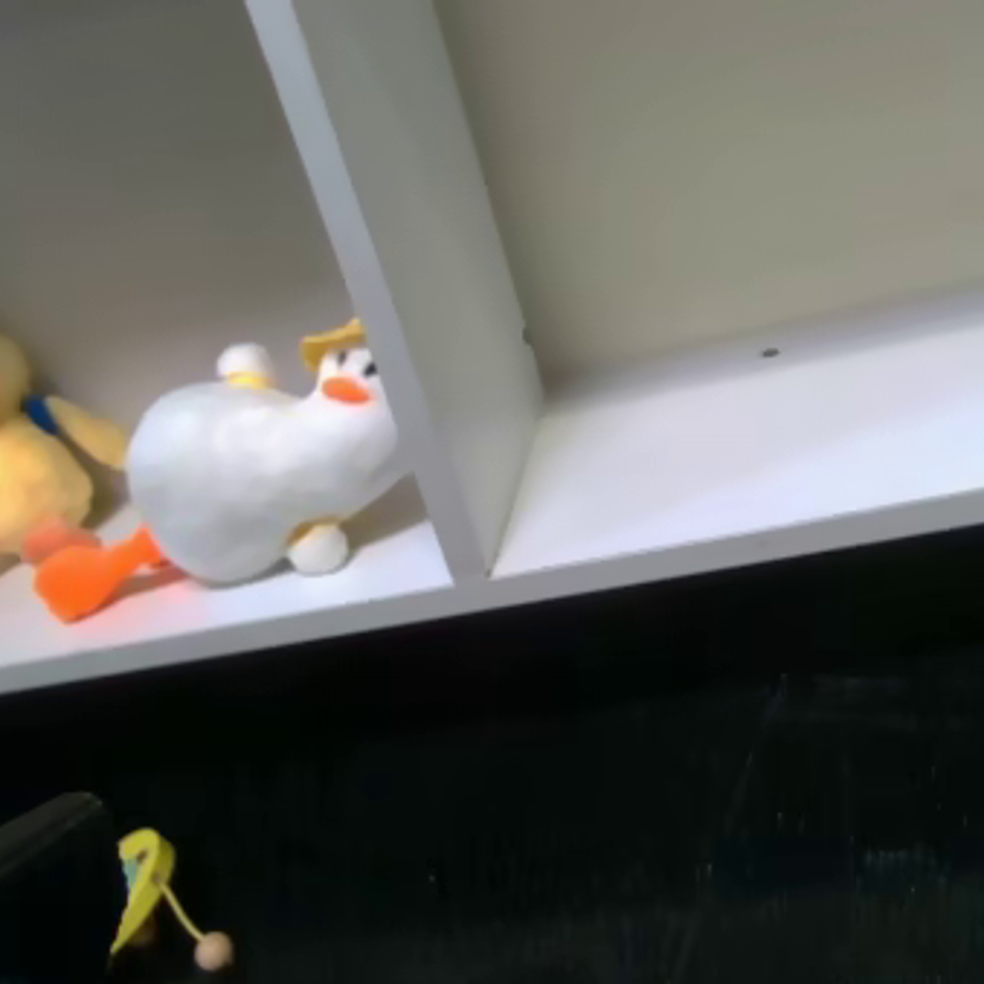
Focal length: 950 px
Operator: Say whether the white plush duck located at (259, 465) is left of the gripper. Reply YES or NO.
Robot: YES
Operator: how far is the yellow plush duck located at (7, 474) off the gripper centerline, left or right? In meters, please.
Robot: left 0.264 m
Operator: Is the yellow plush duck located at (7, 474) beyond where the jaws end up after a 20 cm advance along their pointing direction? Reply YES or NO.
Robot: YES
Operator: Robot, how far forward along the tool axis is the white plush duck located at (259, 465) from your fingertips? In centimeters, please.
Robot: 23.5 cm
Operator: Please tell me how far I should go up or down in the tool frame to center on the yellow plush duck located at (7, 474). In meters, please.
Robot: down 0.108 m
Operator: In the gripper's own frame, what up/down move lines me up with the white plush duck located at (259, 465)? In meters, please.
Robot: down 0.067 m
